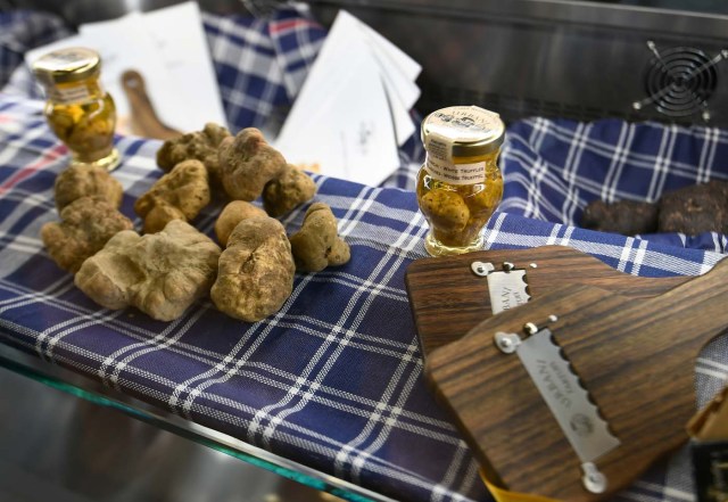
Which sits in front relative to the camera, the wooden truffle slicer at x=505, y=287 or the surface at x=370, y=47? The wooden truffle slicer at x=505, y=287.
Is the white jar label at x=458, y=133 in excess of 210 millimetres from the lens? Yes.
What distance is there between the white paper card at x=352, y=107 and the gold screw lid at x=463, y=131? 293 millimetres.
